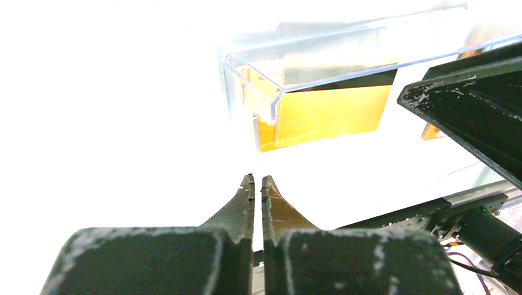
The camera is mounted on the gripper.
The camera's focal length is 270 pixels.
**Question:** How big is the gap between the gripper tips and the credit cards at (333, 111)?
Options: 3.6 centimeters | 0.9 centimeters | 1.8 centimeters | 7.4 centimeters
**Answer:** 7.4 centimeters

